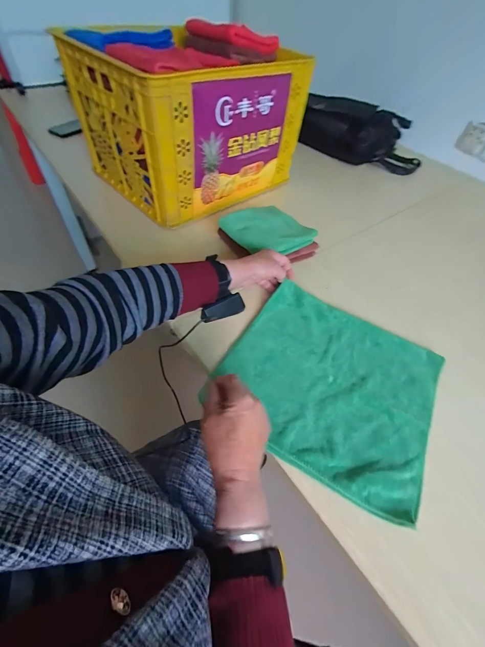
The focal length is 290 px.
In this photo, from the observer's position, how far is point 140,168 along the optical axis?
0.652m

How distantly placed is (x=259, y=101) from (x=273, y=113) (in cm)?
7.2

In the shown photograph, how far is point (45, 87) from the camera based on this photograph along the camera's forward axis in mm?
1388

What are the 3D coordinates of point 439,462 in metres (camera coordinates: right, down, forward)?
(0.292, 0.206, 0.424)

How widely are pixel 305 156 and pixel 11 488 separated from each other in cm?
126.6

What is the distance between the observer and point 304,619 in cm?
60.2

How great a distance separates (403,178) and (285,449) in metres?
1.125

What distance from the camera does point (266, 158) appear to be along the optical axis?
79.3cm

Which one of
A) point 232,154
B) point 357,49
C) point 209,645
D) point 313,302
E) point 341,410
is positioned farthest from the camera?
point 357,49

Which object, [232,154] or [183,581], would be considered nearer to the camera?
[183,581]

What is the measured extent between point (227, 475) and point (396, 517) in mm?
236

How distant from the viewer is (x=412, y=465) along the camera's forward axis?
1.278 ft

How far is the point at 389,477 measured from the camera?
1.218 ft

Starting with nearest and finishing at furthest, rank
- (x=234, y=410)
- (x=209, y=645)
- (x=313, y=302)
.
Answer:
1. (x=209, y=645)
2. (x=234, y=410)
3. (x=313, y=302)

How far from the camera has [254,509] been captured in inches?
10.25

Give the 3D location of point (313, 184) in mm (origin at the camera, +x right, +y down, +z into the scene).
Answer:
(281, -553, 1135)

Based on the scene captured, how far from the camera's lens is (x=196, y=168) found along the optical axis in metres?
0.647

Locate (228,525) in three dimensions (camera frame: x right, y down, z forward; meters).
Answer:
(-0.012, 0.176, 0.248)

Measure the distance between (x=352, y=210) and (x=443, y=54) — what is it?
66.9 centimetres

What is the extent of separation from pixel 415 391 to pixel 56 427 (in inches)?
19.29

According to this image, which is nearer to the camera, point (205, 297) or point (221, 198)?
point (205, 297)

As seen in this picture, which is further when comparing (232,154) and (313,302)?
(232,154)

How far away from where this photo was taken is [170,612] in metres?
0.177
